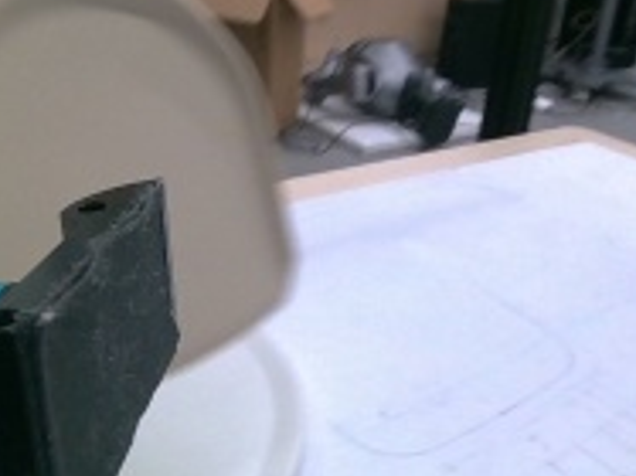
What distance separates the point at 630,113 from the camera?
129.27 inches

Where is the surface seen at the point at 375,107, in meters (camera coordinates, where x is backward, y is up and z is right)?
(-2.668, 0.480, 0.215)

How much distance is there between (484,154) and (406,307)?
1.002 feet

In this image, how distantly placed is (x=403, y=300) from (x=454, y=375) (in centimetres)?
6.7

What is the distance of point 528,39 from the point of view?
1.49 meters

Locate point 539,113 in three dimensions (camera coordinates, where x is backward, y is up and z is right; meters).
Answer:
(-3.125, 0.540, 0.963)

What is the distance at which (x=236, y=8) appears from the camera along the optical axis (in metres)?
2.20

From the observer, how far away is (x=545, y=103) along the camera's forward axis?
3310mm

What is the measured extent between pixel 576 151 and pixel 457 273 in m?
0.31

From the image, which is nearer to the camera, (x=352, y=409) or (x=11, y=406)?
(x=11, y=406)

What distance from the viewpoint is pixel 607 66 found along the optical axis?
3.67 meters

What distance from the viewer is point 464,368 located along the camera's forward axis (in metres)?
0.36

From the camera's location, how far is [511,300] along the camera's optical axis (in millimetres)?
423

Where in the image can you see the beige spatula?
[93,130]

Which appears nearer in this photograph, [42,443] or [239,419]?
[42,443]

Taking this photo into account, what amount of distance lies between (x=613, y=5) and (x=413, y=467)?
146.81 inches

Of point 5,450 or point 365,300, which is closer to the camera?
point 5,450

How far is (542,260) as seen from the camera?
0.47 metres
